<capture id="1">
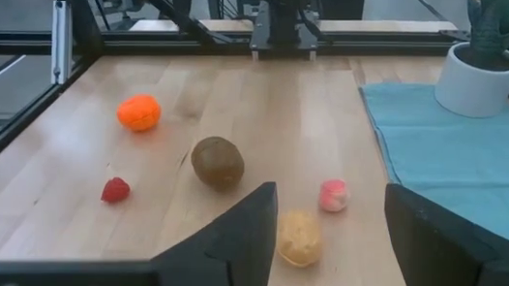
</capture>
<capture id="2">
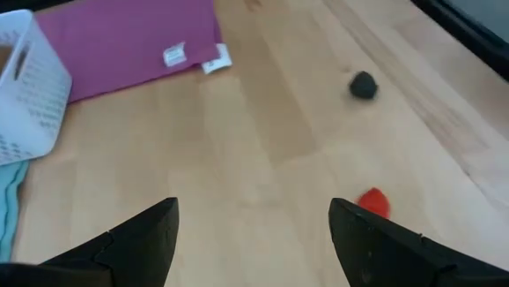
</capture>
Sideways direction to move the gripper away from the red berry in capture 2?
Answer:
left
